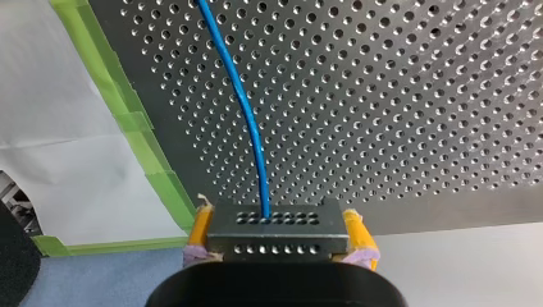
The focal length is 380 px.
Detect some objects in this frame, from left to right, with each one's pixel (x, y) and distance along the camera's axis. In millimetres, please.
- green tape: [48, 244]; 668 mm
- white paper sheet: [60, 142]; 504 mm
- green tape: [94, 248]; 652 mm
- green tape: [103, 64]; 407 mm

